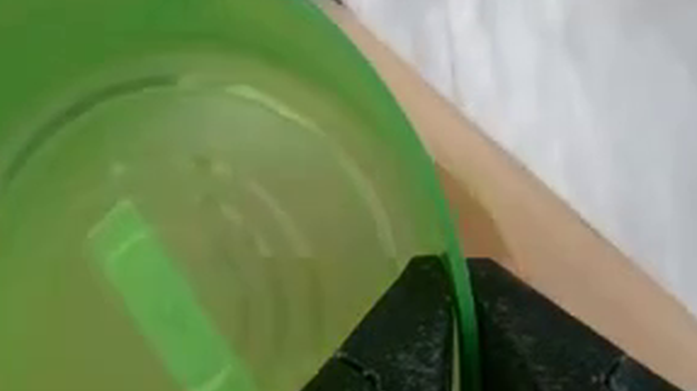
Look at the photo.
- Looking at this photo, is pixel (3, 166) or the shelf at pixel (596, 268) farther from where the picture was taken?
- The shelf at pixel (596, 268) is farther.
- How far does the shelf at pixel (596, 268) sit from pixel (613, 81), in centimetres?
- ~22.1 cm
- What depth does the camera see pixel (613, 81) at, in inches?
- 15.0 in, roughly.
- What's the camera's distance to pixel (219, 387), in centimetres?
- It's 15.1 cm away.
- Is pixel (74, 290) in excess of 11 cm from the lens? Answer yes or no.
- Yes.
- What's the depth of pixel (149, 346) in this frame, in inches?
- 6.1 in, roughly.
